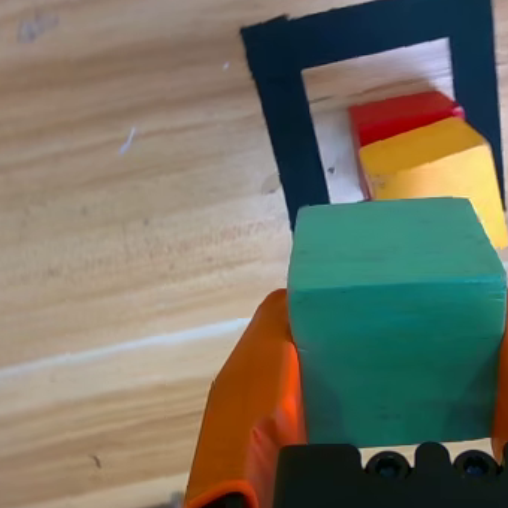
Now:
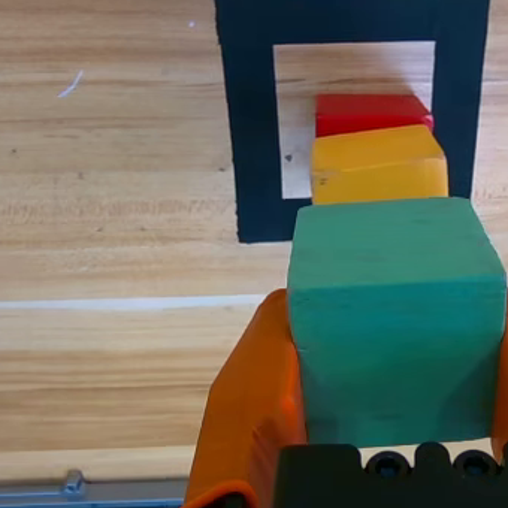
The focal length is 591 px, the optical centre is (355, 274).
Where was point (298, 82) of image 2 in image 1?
[329, 99]
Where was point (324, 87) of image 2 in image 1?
[355, 99]
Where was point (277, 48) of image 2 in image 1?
[305, 72]
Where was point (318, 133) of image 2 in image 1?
[361, 143]
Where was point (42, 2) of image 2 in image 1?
[91, 72]
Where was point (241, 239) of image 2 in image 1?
hidden
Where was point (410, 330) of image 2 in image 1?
moved
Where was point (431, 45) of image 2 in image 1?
[445, 42]
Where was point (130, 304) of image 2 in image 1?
[208, 330]
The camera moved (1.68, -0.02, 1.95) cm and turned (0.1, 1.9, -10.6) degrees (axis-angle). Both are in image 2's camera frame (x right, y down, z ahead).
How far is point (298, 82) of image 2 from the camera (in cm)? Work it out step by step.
Same point in image 1: (329, 99)
Lens distortion: small
Corrected for the turn = (329, 99) rotated by (-0.1, -1.9, 10.6) degrees = (342, 96)
Parallax in x = 342 - 298 = 44 px
Pixels from centre = 342 - 355 = -13 px
Depth = (focal length * move right - pixels from centre * move ahead) / parallax = (591 * 1.68 - (-13) * 1.95) / 44 = (992.88 - (-25.35)) / 44 = 1018.23 / 44 = 23.1 cm
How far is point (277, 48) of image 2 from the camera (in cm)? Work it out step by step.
Same point in image 1: (305, 72)
Lens distortion: small
Corrected for the turn = (305, 72) rotated by (-0.1, -1.9, 10.6) degrees = (323, 65)
Parallax in x = 323 - 277 = 46 px
Pixels from centre = 323 - 355 = -32 px
Depth = (focal length * move right - pixels from centre * move ahead) / parallax = (591 * 1.68 - (-32) * 1.95) / 46 = (992.88 - (-62.4)) / 46 = 1055.28 / 46 = 22.9 cm
